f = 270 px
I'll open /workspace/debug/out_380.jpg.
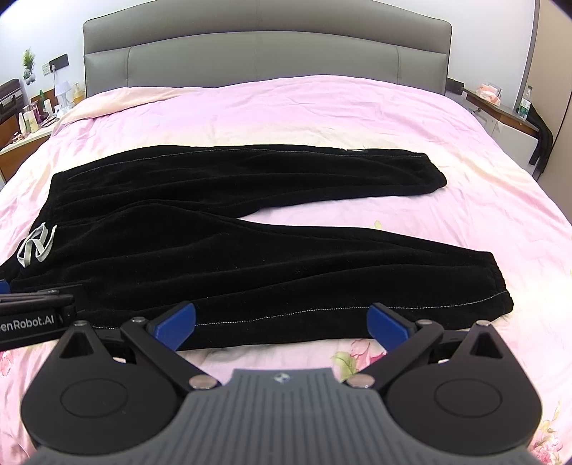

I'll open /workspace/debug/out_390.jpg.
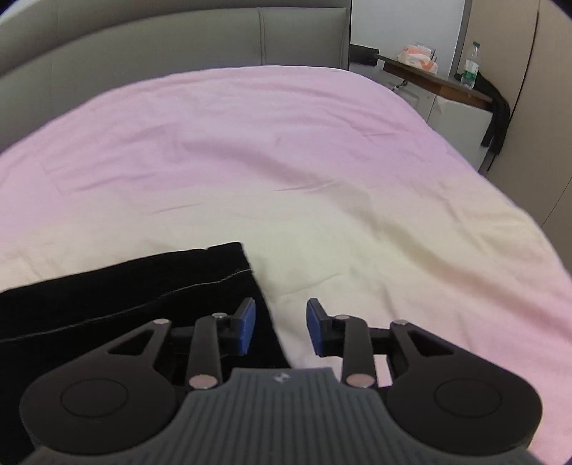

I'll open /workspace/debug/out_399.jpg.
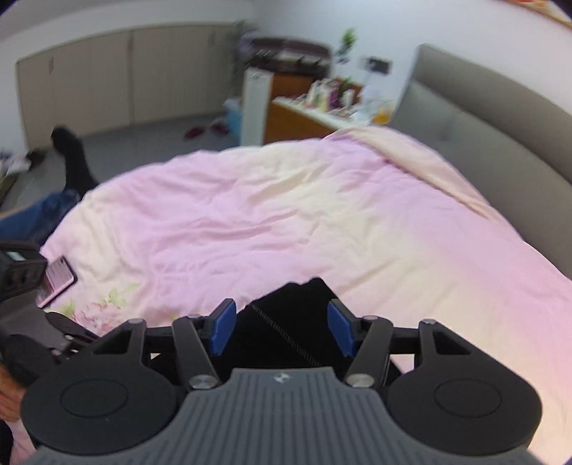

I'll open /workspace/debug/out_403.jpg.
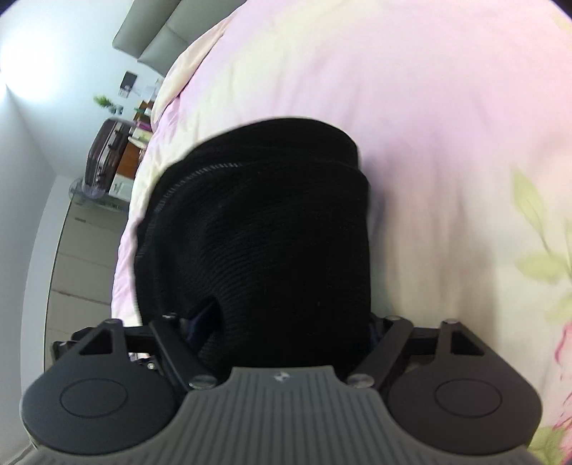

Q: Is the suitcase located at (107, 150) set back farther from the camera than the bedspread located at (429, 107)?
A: Yes.
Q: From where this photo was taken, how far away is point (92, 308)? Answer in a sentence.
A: The depth of point (92, 308) is 2506 mm.
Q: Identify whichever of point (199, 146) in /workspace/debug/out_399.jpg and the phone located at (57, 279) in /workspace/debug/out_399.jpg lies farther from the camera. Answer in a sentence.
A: Between the phone located at (57, 279) in /workspace/debug/out_399.jpg and point (199, 146) in /workspace/debug/out_399.jpg, the one that lies farther from the camera is point (199, 146) in /workspace/debug/out_399.jpg.
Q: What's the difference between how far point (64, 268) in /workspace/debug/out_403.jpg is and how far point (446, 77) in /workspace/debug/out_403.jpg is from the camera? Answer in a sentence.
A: Depth-wise, point (64, 268) in /workspace/debug/out_403.jpg exceeds point (446, 77) in /workspace/debug/out_403.jpg by 2197 mm.
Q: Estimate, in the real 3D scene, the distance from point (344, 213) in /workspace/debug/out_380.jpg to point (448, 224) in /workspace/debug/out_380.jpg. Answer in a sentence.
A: The distance from point (344, 213) in /workspace/debug/out_380.jpg to point (448, 224) in /workspace/debug/out_380.jpg is 216 mm.
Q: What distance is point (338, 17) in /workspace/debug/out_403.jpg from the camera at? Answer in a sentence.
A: Point (338, 17) in /workspace/debug/out_403.jpg lies at roughly 281 mm from the camera.
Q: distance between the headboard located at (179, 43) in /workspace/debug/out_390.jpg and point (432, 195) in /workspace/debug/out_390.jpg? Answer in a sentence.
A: The estimated distance from point (432, 195) in /workspace/debug/out_390.jpg to the headboard located at (179, 43) in /workspace/debug/out_390.jpg is 704 mm.
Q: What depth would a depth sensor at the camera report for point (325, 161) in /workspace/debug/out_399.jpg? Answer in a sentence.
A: Point (325, 161) in /workspace/debug/out_399.jpg has a depth from the camera of 689 mm.
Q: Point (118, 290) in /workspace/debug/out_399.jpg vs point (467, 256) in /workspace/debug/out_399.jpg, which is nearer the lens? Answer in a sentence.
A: Between point (118, 290) in /workspace/debug/out_399.jpg and point (467, 256) in /workspace/debug/out_399.jpg, the one that comes first in depth is point (118, 290) in /workspace/debug/out_399.jpg.
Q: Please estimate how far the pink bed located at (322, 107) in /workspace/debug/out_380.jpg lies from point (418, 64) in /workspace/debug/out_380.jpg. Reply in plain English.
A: Straight-line distance, the pink bed located at (322, 107) in /workspace/debug/out_380.jpg to point (418, 64) in /workspace/debug/out_380.jpg: 839 mm.
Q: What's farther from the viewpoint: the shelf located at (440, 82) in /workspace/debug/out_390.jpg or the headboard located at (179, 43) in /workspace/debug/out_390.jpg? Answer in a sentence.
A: Between the shelf located at (440, 82) in /workspace/debug/out_390.jpg and the headboard located at (179, 43) in /workspace/debug/out_390.jpg, the more distant from the lens is the shelf.
